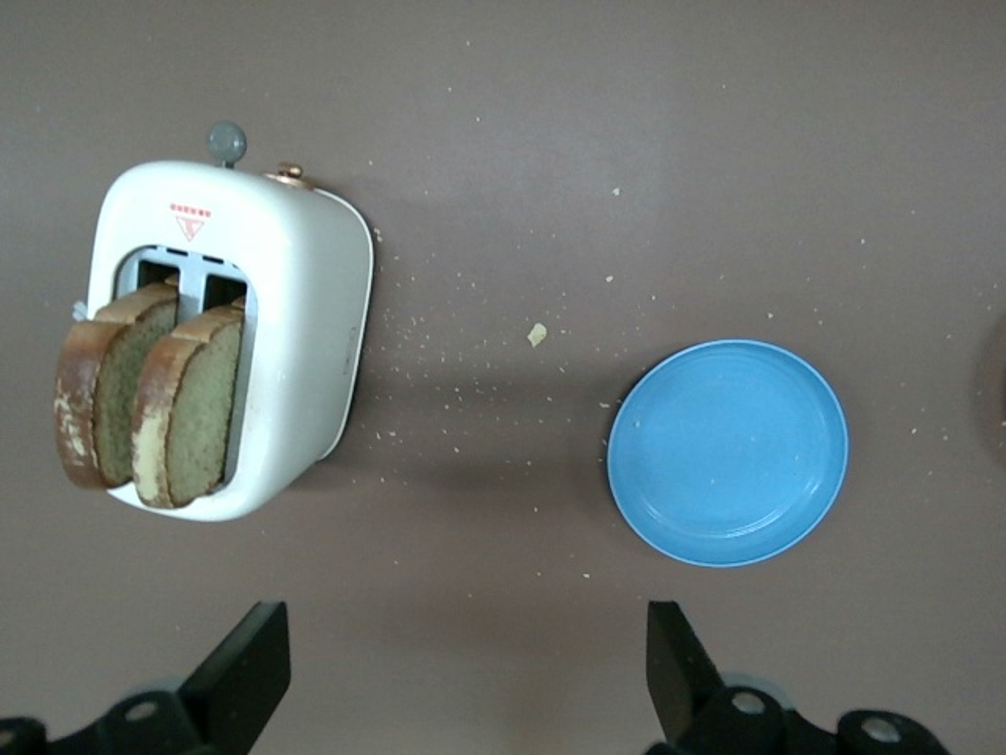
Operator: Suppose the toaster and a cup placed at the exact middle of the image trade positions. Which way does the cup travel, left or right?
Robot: left
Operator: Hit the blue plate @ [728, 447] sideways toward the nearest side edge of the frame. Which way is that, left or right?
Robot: right
